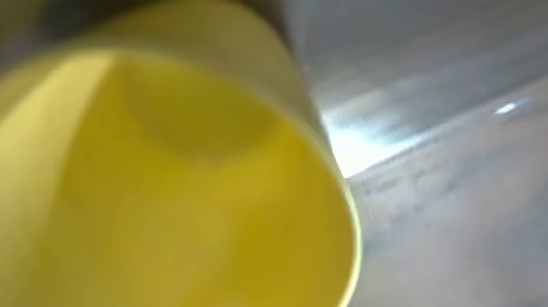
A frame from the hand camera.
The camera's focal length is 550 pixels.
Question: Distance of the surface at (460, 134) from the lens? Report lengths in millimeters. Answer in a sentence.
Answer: Seen from the camera, the surface at (460, 134) lies at a depth of 182 millimeters.

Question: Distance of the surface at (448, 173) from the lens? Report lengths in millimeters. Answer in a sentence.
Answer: Seen from the camera, the surface at (448, 173) lies at a depth of 188 millimeters.

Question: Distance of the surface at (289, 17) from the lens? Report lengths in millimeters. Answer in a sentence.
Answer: Seen from the camera, the surface at (289, 17) lies at a depth of 163 millimeters.

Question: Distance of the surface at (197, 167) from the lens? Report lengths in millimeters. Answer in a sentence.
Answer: Seen from the camera, the surface at (197, 167) lies at a depth of 176 millimeters.

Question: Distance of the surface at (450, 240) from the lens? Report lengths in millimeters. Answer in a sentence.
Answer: Seen from the camera, the surface at (450, 240) lies at a depth of 202 millimeters.

